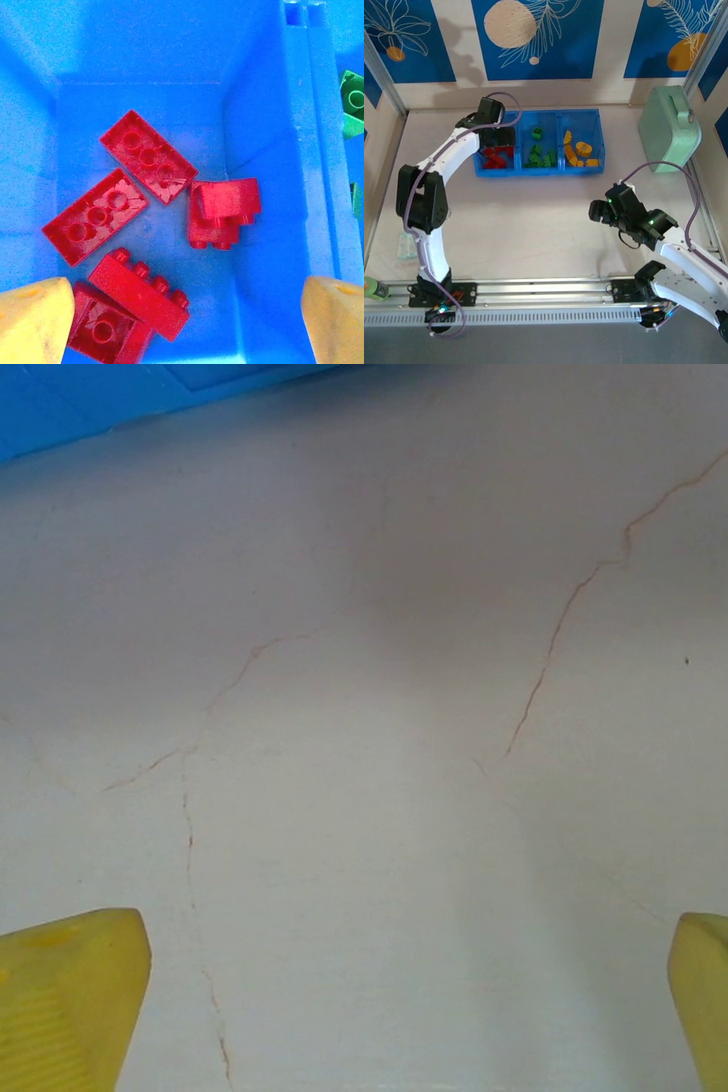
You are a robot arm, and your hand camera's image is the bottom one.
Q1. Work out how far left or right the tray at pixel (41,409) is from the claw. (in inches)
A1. 5 in left

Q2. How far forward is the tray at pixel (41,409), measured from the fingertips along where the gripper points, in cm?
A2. 18 cm

